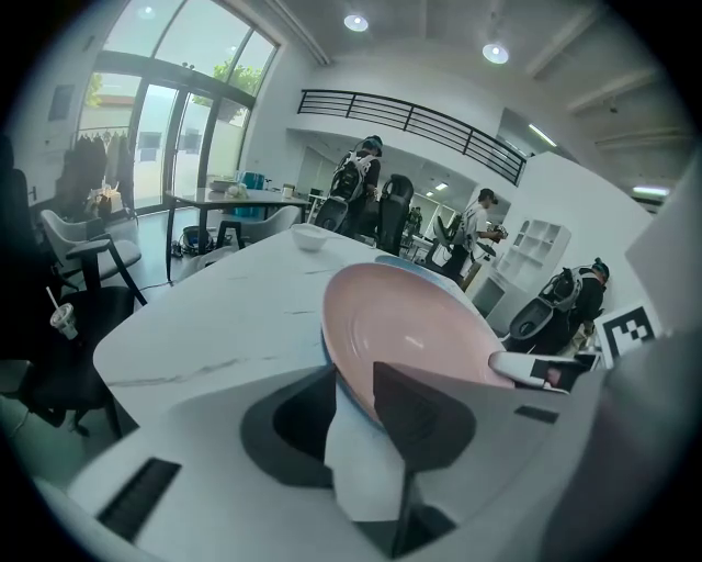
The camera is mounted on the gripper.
Work out how far the pink plate near x=412, y=328 is from the camera's viewpoint.

0.174 metres

Work out how far point x=255, y=301 is from the camera's viewpoint.

0.219 metres

Work out how far point x=276, y=205 is from the camera's viewpoint.

1.133 metres

Work out how far point x=210, y=380 is from the camera's viewpoint.

0.113 metres

Work out how far point x=416, y=144 is from the camera's viewpoint.

2.969 metres

